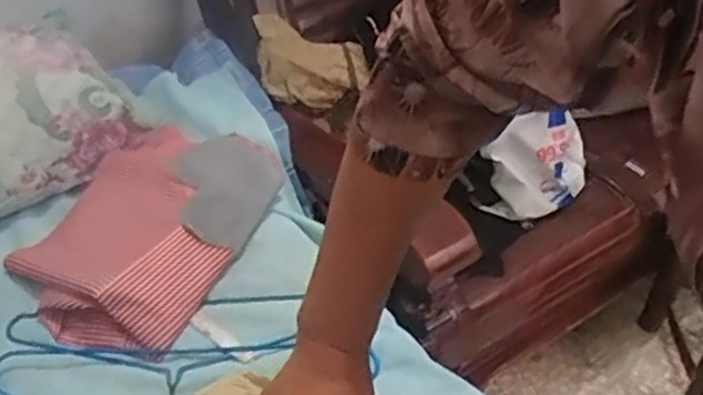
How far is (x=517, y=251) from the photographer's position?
4.071 feet

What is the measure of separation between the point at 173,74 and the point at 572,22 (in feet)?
3.14

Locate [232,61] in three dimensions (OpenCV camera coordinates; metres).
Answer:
(-0.201, -0.229, 1.203)

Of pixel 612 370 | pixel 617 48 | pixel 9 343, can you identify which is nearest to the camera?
pixel 617 48

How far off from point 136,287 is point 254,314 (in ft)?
0.44

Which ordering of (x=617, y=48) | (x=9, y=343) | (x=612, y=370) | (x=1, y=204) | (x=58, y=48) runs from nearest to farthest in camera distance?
(x=617, y=48)
(x=9, y=343)
(x=1, y=204)
(x=58, y=48)
(x=612, y=370)

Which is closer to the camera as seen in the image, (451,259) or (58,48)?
(451,259)

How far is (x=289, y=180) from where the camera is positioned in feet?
3.39

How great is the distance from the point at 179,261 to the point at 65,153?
0.25m

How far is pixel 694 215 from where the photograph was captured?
310 mm

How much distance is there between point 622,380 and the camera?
144.3cm

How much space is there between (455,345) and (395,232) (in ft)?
2.33

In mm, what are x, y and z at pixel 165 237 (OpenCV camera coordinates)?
(-215, 47, 827)

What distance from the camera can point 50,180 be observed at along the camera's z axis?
0.93 meters

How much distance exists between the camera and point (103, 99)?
97.4cm

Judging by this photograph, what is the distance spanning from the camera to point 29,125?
3.054ft

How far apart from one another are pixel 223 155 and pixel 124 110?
151 mm

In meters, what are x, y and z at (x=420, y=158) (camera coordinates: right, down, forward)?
(0.044, -0.025, 0.460)

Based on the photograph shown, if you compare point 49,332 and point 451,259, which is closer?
point 49,332

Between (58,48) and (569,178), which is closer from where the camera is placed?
(58,48)

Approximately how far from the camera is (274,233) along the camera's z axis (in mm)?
920

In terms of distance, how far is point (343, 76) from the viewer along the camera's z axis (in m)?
1.30

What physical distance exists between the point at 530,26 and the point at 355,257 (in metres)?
0.22
